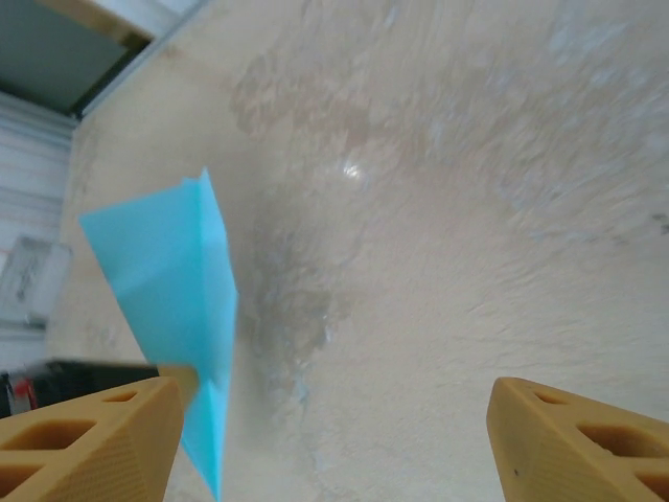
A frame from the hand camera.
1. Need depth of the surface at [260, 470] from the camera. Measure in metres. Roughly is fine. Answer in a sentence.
The depth of the surface at [260, 470] is 0.29m.
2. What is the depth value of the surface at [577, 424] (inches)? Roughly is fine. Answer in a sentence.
Measured from the camera, the surface at [577, 424] is 3in away.
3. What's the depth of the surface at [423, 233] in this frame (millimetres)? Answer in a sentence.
Relative to the camera, the surface at [423, 233] sits at a depth of 234mm.
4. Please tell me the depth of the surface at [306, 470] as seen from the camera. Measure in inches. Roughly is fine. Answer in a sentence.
Looking through the camera, the surface at [306, 470] is about 10in away.
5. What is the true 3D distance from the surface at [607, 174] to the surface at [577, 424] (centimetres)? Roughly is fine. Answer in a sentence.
Going straight from the surface at [607, 174] to the surface at [577, 424] covers 15cm.
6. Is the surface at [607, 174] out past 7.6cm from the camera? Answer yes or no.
yes
